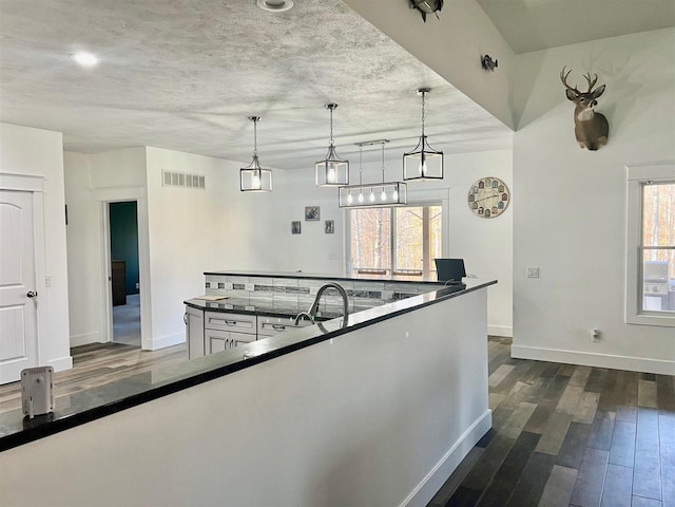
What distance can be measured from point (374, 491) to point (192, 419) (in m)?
1.26

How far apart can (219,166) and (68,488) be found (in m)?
6.56

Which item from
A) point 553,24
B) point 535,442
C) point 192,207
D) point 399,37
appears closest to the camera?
point 399,37

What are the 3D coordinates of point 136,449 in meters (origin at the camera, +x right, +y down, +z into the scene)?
(-0.50, 0.49, 1.20)

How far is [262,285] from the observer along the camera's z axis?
4.64 metres

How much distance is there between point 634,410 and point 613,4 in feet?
11.8

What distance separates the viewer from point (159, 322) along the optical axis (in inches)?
248

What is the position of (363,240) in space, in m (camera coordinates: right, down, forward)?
(0.43, -0.22, 8.02)

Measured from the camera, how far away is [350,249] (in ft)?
26.6

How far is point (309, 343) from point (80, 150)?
19.3 ft

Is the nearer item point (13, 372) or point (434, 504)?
point (434, 504)

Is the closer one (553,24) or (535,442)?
(535,442)

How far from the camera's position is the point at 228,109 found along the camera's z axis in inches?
169

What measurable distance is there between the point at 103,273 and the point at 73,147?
5.75 feet

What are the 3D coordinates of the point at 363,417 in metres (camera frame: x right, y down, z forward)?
(0.12, 0.75, 2.18)

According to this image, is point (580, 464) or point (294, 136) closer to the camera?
point (580, 464)

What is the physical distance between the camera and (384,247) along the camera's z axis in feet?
25.6

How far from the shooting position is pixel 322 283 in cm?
431

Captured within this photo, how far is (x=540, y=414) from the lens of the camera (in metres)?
3.92

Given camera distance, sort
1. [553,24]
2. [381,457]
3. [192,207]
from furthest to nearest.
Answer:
[192,207], [553,24], [381,457]

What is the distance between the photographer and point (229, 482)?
58.0 inches

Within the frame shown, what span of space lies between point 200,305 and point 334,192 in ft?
14.4

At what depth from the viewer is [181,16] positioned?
2.47m
